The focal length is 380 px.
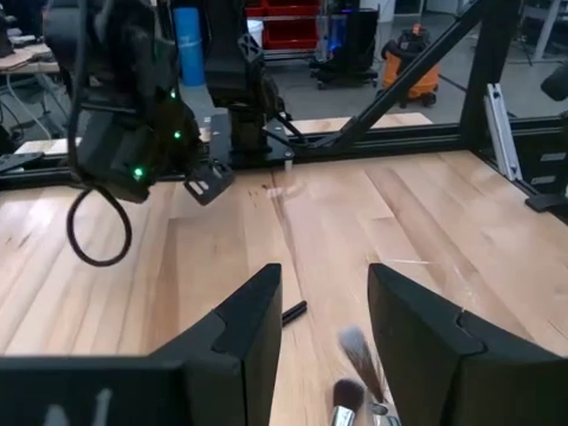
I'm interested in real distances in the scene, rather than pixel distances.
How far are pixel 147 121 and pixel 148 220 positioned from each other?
17.9 cm

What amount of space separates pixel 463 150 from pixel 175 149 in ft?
1.547

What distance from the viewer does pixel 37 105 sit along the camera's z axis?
2331 mm

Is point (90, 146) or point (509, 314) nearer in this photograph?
point (90, 146)

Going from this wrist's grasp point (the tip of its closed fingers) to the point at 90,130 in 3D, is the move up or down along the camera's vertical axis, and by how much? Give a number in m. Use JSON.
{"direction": "up", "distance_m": 0.086}

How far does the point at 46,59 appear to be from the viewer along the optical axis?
5.205 feet

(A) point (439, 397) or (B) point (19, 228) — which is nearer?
(A) point (439, 397)

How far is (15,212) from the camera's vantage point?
0.504 metres

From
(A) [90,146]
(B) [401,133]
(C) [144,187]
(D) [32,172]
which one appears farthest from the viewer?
(B) [401,133]

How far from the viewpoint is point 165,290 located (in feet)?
1.247

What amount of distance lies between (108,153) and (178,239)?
0.514ft

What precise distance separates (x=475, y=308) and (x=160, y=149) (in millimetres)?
329

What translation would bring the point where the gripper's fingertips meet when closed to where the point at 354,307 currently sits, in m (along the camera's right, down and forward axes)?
(0.053, 0.068, 0.247)

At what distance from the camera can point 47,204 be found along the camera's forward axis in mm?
522

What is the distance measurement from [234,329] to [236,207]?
1.442 ft

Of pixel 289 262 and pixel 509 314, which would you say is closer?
pixel 509 314

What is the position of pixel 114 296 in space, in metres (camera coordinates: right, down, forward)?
(-0.165, 0.081, 0.374)

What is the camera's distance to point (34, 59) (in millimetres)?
1592

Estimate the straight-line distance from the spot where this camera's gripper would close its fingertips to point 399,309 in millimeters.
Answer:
32

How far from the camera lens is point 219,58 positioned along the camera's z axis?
0.486 meters

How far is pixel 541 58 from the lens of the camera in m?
4.101

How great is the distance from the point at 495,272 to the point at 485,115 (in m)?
0.317

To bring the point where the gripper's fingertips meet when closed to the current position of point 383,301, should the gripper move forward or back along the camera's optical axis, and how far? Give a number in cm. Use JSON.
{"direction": "back", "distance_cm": 2.0}

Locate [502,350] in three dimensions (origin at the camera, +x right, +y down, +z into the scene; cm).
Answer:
(3.4, 2.1, 5.8)

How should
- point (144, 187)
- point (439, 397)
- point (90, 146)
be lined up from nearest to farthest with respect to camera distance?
point (439, 397) < point (90, 146) < point (144, 187)

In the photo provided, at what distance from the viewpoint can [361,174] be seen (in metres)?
0.573

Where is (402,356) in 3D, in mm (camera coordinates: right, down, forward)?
(25, 30, 80)
